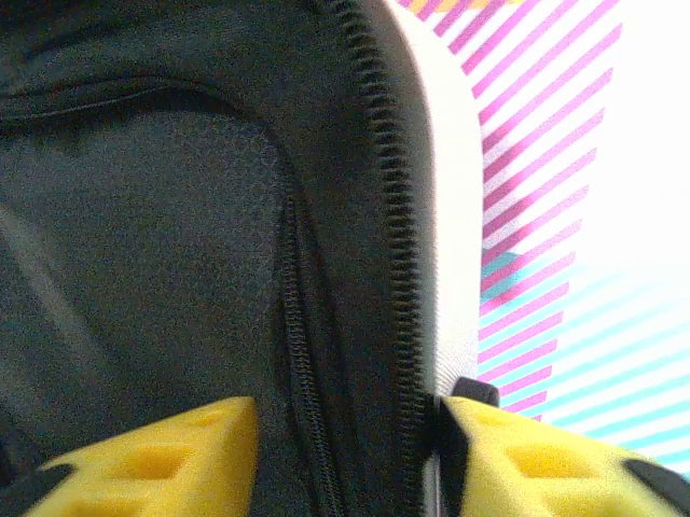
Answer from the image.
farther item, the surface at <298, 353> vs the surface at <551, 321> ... the surface at <551, 321>
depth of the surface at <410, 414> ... 4 inches
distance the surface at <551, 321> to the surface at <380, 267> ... 4 inches
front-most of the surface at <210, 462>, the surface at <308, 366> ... the surface at <210, 462>
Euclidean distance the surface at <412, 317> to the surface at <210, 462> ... 2 inches
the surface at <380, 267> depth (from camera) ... 3 inches
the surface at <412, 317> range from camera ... 3 inches
